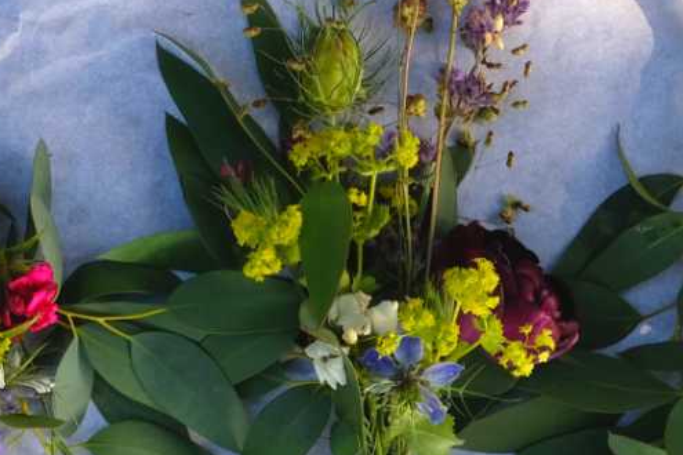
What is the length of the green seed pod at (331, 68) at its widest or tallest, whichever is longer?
Tip to tip, the green seed pod at (331, 68) measures about 23 millimetres.
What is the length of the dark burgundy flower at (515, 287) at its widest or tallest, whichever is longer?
Tip to tip, the dark burgundy flower at (515, 287) measures about 39 millimetres.
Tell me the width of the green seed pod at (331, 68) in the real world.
From the image, the width of the green seed pod at (331, 68) is estimated at 14 millimetres.
